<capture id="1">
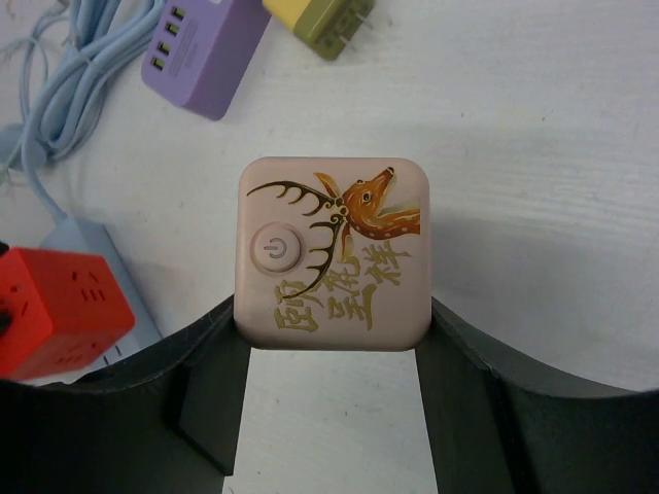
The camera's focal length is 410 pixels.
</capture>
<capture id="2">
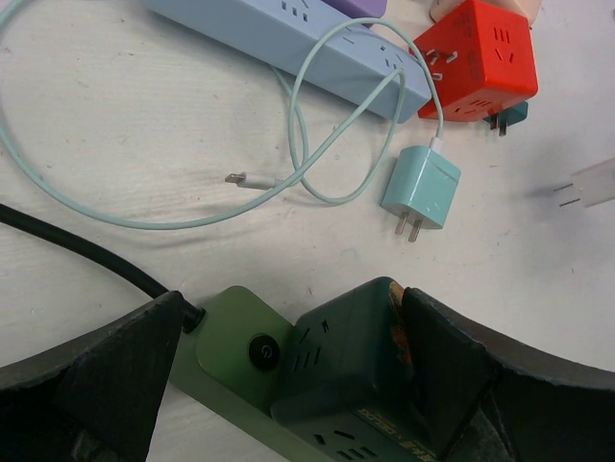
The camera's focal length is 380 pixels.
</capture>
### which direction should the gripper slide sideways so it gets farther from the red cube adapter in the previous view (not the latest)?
Right.

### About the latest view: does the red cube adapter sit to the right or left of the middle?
Right.

